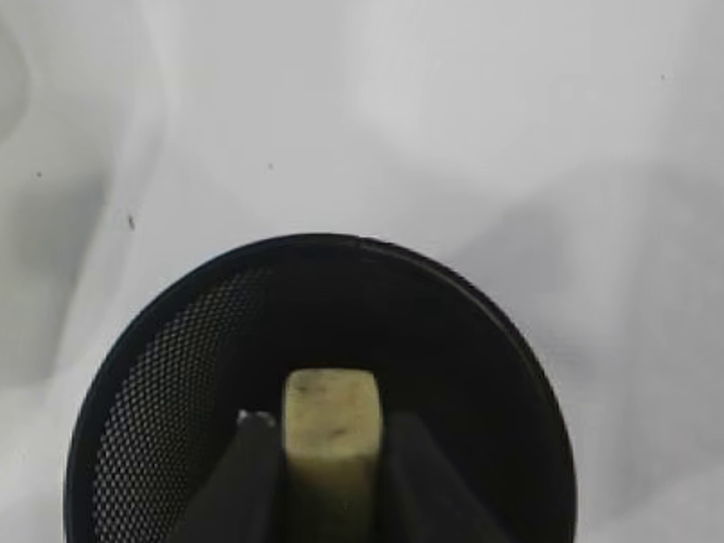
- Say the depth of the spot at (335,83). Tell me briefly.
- Approximately 0.27 m.
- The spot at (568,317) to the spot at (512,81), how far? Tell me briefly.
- Looks like 0.07 m.
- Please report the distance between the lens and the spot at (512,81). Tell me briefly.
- 0.27 m.
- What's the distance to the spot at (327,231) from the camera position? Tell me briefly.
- That's 0.26 m.
